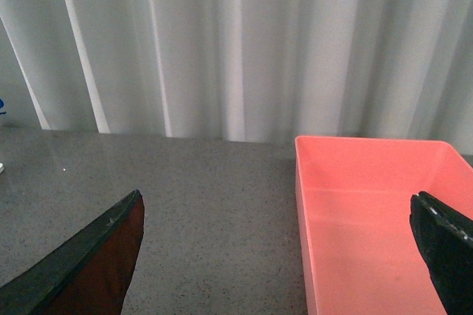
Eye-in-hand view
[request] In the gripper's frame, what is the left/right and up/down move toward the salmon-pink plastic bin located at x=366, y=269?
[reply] The sideways and vertical offset from the gripper's axis to the salmon-pink plastic bin located at x=366, y=269 is 147mm to the right and 293mm down.
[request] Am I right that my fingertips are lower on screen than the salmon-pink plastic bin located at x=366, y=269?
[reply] No.
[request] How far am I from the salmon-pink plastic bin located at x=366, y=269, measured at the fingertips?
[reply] From the fingertips, the distance to the salmon-pink plastic bin located at x=366, y=269 comes to 378mm.
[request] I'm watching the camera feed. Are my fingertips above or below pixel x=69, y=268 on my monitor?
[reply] The fingertips appear above pixel x=69, y=268 in the photo.
